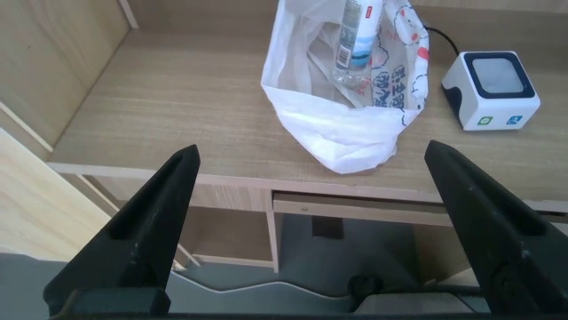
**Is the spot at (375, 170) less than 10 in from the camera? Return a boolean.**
False

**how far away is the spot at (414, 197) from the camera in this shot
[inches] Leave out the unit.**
16

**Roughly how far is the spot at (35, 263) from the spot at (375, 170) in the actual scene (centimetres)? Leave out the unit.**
118

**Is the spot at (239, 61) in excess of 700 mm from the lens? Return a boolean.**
False

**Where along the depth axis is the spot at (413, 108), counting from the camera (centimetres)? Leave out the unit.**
39

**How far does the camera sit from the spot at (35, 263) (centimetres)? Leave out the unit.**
101

